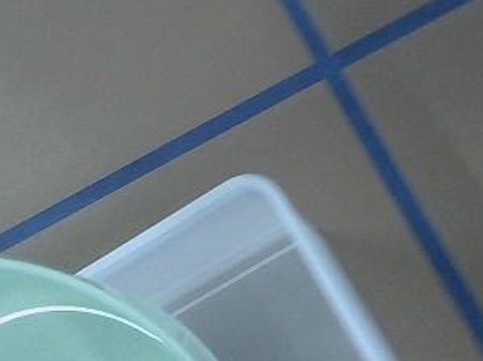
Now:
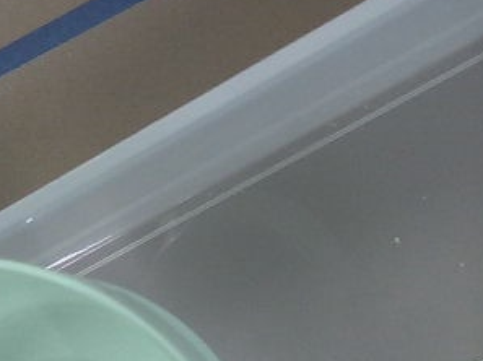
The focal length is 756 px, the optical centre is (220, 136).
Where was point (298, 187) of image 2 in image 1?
out of view
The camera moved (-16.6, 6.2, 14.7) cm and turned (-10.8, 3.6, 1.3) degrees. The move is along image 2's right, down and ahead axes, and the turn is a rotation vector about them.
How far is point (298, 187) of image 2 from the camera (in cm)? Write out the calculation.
In image 1: out of view, so can't triangulate
Depth ~ 27.0 cm
